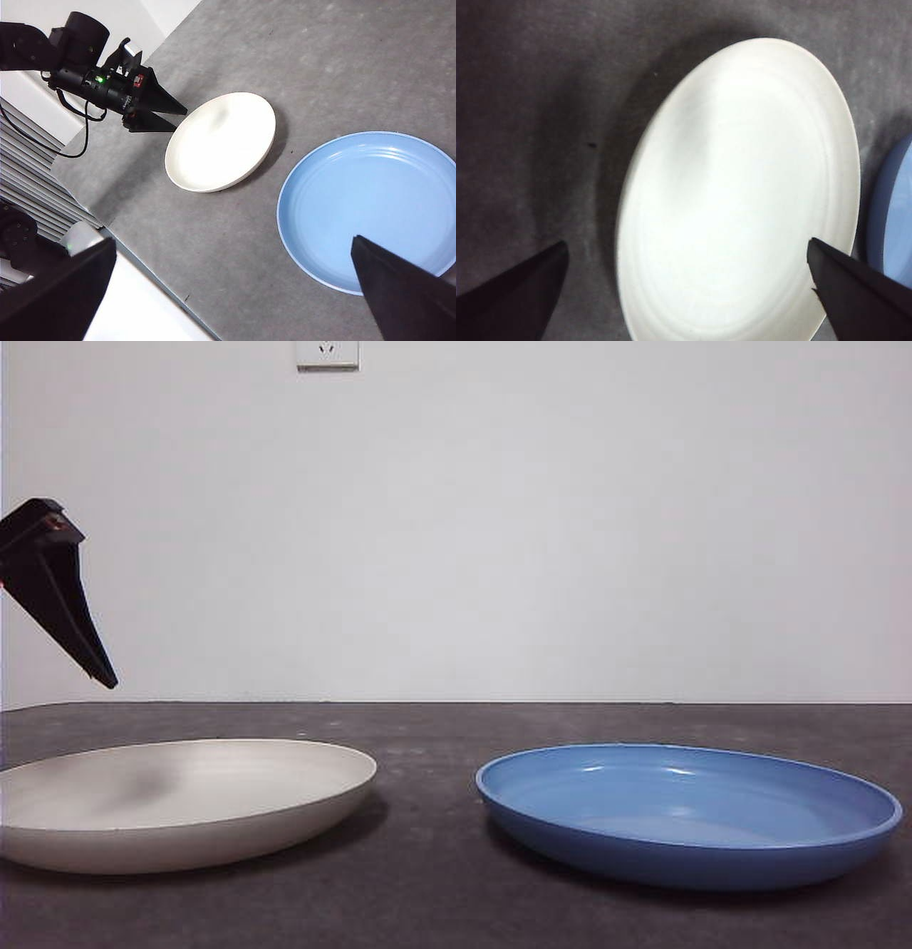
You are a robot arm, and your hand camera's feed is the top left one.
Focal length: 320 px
Is the gripper going to be short of the blue plate at pixel x=370, y=209 even after moving 180 millimeters in the direction it points?
A. Yes B. No
A. Yes
Tell me how much farther the gripper must advance to line up with the white plate at pixel x=221, y=142.
A. 843 millimeters B. 1709 millimeters C. 416 millimeters
C. 416 millimeters
By how much, and which way, is the white plate at pixel x=221, y=142 off to the side of the gripper (mm)?
left: 20 millimeters
Which way to the blue plate at pixel x=370, y=209 from the tool tip, left or right?
A. left B. right
B. right
